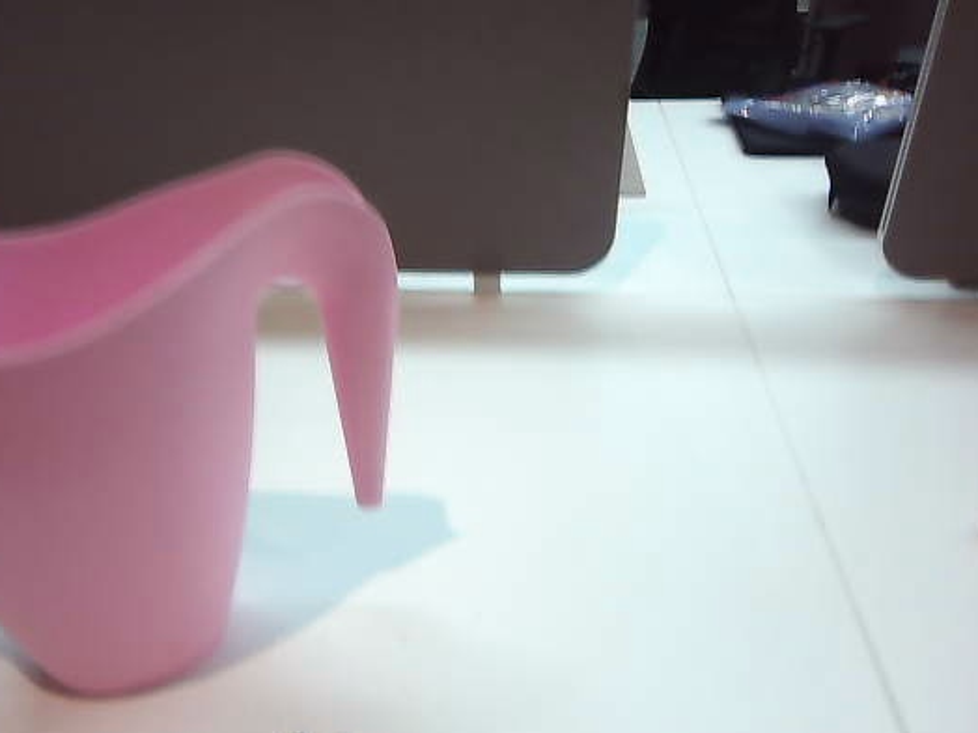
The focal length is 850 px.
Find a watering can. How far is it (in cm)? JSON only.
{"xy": [41, 387], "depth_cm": 26.8}
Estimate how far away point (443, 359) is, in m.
0.634
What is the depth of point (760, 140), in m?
1.055
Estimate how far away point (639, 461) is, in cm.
51.3
